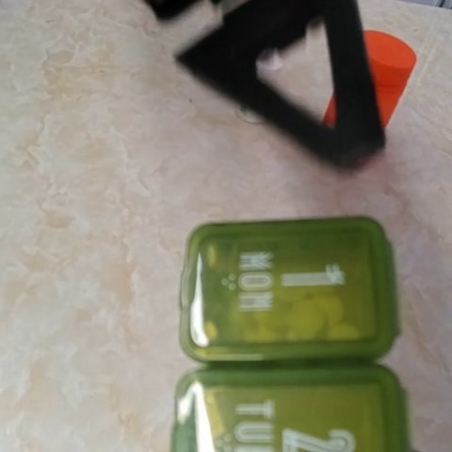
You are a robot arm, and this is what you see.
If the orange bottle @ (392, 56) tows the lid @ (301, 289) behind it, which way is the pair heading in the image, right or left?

Right.

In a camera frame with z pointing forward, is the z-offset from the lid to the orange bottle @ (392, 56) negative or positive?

Positive.

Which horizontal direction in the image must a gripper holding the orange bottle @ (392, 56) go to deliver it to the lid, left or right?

Left.

